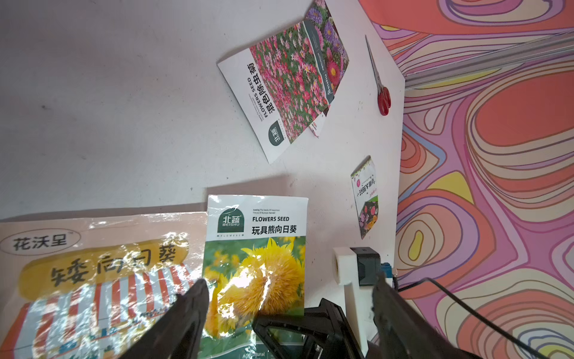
Q1. Left/right offset of the sunflower packet at (258, 242) with respect to the end effector in mm?
A1. left: 32 millimeters

Q2. how far is the shopfront packet at (102, 267) in front of gripper along the direction its pointing
In mm, please.
A2. 34 millimeters

Q3. Give the along-axis distance from the fingertip plane to the sunflower packet at (258, 242). In mm, please.
A3. 100 millimeters

Q4. left or right of the jaws: the shopfront packet at (102, 267)
A4. left

